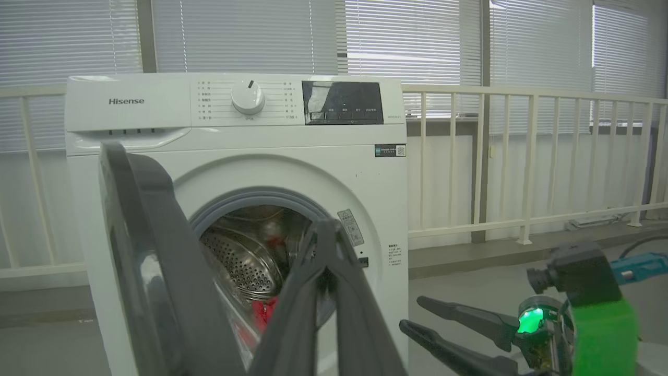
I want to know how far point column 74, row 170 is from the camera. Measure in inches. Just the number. 15.6
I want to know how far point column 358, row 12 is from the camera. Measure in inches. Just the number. 59.8
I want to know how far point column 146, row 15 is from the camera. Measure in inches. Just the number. 51.0
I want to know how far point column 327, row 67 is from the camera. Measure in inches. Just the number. 60.8
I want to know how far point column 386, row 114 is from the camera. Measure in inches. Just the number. 19.4
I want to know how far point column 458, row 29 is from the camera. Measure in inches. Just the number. 64.8
